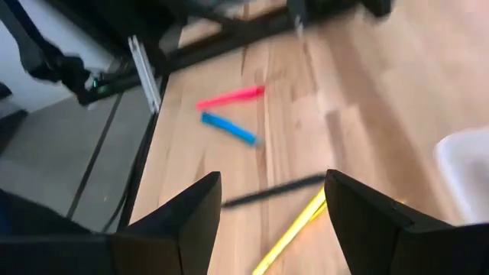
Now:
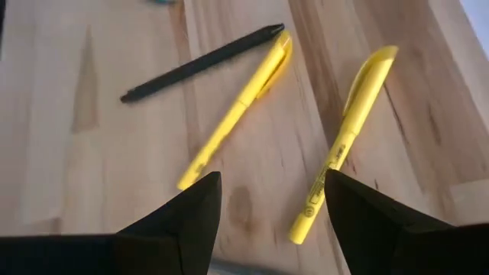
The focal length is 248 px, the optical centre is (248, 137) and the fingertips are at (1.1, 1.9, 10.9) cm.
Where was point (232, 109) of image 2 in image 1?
[293, 225]
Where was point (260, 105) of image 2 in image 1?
[312, 226]
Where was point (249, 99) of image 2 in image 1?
[304, 221]
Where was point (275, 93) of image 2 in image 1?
[322, 219]
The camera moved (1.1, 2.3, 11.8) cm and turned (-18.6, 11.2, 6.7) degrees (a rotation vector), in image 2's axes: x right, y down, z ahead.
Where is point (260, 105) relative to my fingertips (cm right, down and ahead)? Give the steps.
In image 1: (312, 226)
Lens distortion: small
With the camera's turn undone = (312, 226) rotated by (18.6, -11.2, -6.7) degrees = (264, 136)
Disparity in y = 136 - 105 = 31 px
Pixels from centre = 136 - 137 = -1 px
Depth = (focal length × move down - pixels from centre × move ahead) / disparity = (248 × 2.3 - (-1) × 11.8) / 31 = (570.4 - (-11.8)) / 31 = 582.2 / 31 = 18.8 cm
Right of the camera = (x - centre x) × depth / focal length = (260 - 248) × 18.8 / 248 = 0.9 cm
Down from the camera = (y - centre y) × depth / focal length = (105 - 137) × 18.8 / 248 = -2.4 cm
Offset = (right, down, depth) - fingertips = (0.9, -2.4, 18.8) - (1.1, 1.9, 10.9) = (-0.2, -4.3, 7.9) cm
Between the fingers? no
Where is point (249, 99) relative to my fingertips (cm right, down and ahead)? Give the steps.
In image 1: (304, 221)
Lens distortion: small
With the camera's turn undone = (304, 221) rotated by (18.6, -11.2, -6.7) degrees = (257, 133)
Disparity in y = 133 - 99 = 34 px
Pixels from centre = 133 - 137 = -4 px
Depth = (focal length × move down - pixels from centre × move ahead) / disparity = (248 × 2.3 - (-4) × 11.8) / 34 = (570.4 - (-47.2)) / 34 = 617.6 / 34 = 18.2 cm
Right of the camera = (x - centre x) × depth / focal length = (249 - 248) × 18.2 / 248 = 0.1 cm
Down from the camera = (y - centre y) × depth / focal length = (99 - 137) × 18.2 / 248 = -2.8 cm
Offset = (right, down, depth) - fingertips = (0.1, -2.8, 18.2) - (1.1, 1.9, 10.9) = (-1.0, -4.7, 7.3) cm
Between the fingers? no
